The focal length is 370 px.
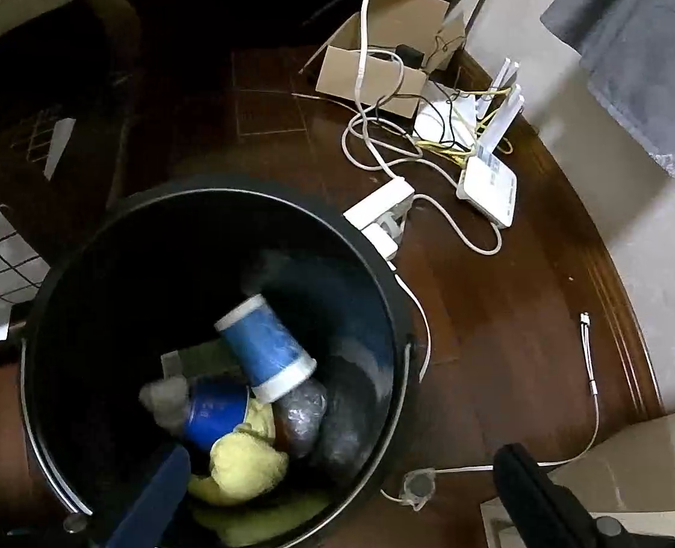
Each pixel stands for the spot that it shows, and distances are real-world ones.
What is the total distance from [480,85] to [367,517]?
0.904m

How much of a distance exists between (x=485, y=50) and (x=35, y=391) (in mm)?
1003

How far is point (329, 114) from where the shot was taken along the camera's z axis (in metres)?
0.668

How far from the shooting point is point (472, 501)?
37.6 centimetres

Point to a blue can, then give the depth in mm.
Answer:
[214,413], 290 mm

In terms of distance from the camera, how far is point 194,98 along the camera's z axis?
64.5cm

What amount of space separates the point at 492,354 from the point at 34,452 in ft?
1.714

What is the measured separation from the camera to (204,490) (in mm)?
256

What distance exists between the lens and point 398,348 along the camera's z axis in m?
0.201

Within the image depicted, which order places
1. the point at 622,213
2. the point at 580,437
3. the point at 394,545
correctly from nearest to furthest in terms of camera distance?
the point at 394,545, the point at 580,437, the point at 622,213

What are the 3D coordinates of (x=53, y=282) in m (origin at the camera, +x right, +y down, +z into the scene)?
(-0.182, -0.003, 0.187)

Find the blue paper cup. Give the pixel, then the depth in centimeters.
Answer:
(268, 353), 29.5 centimeters

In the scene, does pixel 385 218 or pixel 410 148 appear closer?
pixel 385 218

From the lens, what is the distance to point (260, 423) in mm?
294

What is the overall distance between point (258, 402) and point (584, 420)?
1.635ft

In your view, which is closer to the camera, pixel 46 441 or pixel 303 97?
pixel 46 441

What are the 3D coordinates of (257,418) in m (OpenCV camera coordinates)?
(-0.070, 0.123, 0.296)

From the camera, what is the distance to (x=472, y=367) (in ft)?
1.532

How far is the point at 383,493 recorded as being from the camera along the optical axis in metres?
0.364

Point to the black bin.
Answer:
(54, 284)
